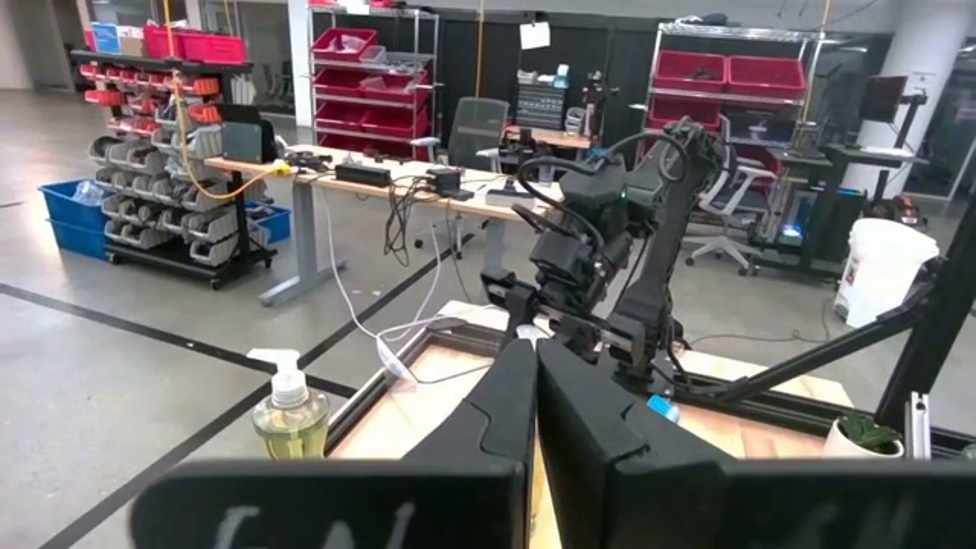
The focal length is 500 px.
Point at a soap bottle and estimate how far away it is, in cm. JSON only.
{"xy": [290, 417], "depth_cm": 40.8}
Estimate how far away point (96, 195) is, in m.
3.028
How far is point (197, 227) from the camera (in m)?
2.756
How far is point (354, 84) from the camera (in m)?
5.026
